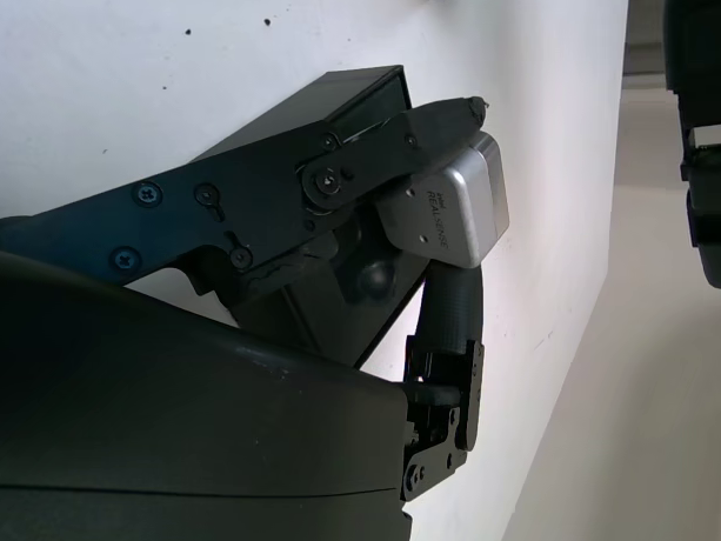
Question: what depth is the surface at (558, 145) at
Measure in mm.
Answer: ~415 mm

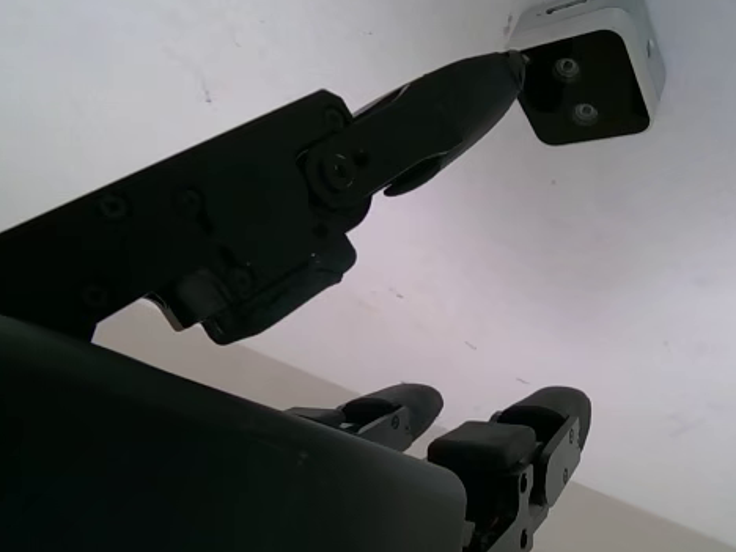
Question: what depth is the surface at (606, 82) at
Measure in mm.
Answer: ~187 mm

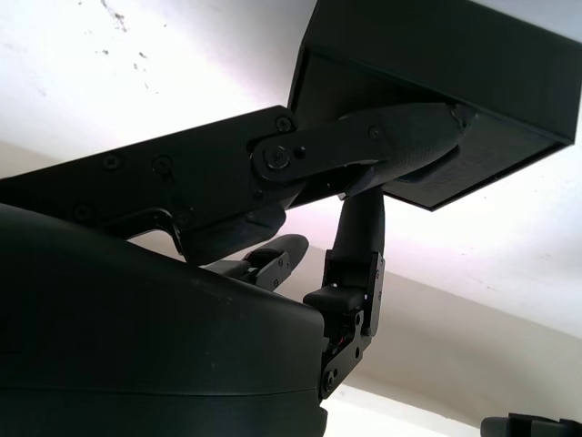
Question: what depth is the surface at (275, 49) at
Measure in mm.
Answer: ~169 mm

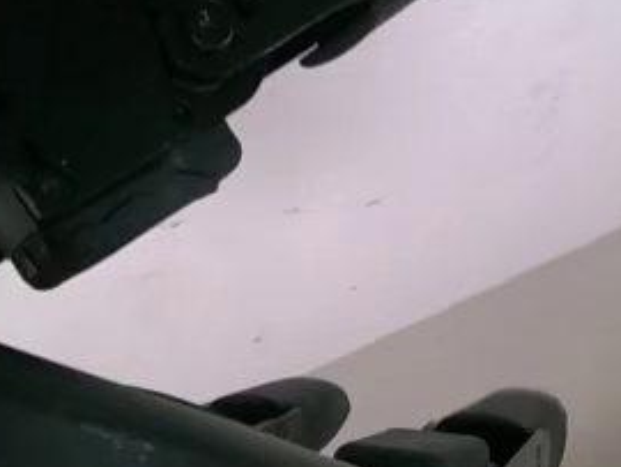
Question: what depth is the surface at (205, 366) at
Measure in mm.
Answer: ~605 mm

